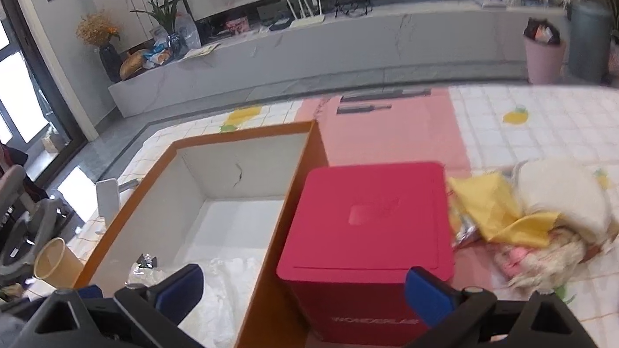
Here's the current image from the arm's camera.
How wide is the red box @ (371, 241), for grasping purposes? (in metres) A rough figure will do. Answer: 0.12 m
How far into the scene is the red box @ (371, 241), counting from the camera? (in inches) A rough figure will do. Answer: 9 in
